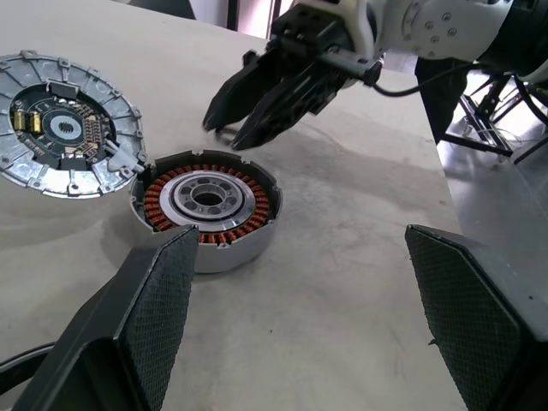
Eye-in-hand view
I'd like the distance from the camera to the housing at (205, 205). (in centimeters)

19.1 centimetres

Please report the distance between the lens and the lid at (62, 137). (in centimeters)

17.4 centimetres

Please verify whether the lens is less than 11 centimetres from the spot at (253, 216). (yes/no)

no

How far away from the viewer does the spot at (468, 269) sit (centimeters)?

7.2 centimetres

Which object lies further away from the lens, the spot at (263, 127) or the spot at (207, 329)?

the spot at (263, 127)

